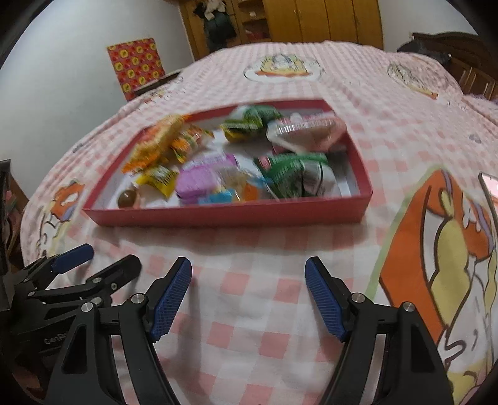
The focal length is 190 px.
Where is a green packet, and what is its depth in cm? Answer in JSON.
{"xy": [307, 174], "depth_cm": 12.7}
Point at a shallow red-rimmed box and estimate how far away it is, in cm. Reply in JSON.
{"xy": [338, 210], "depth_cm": 11.5}
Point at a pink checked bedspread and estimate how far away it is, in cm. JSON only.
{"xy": [248, 339], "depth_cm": 9.6}
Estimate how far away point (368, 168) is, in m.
0.153
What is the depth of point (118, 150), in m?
0.278
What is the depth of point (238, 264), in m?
0.128
